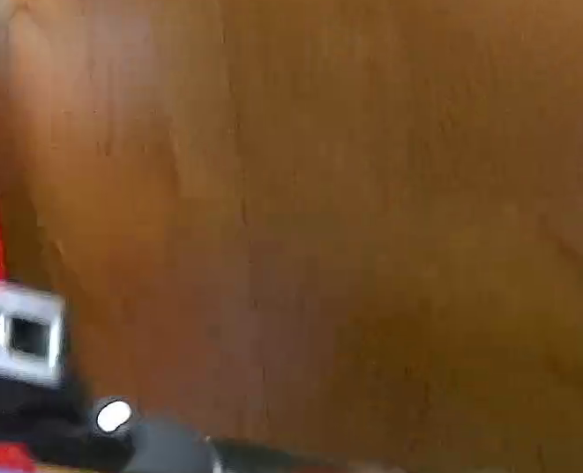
Tell me the distance from the viewpoint to point (442, 39). Answer in cm. Digits only. 27.9
Compare the depth of the wooden panel at pixel (368, 143) and point (253, 373). Which is farther? point (253, 373)
What's farther from the viewpoint: point (57, 2) or point (327, 93)? point (57, 2)
